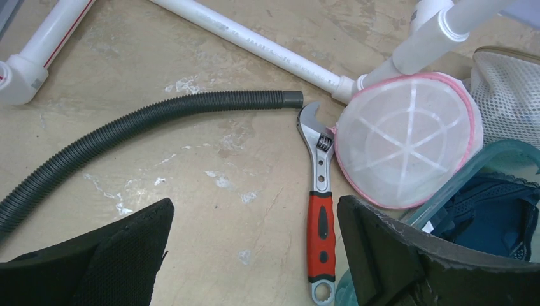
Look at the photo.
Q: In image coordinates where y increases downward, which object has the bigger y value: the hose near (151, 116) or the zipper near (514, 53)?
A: The hose
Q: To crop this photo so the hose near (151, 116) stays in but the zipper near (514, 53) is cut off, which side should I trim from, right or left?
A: Right
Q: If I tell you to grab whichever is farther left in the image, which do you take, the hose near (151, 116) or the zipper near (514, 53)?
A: The hose
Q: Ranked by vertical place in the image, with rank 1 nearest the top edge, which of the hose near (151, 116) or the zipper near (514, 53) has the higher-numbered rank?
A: The hose
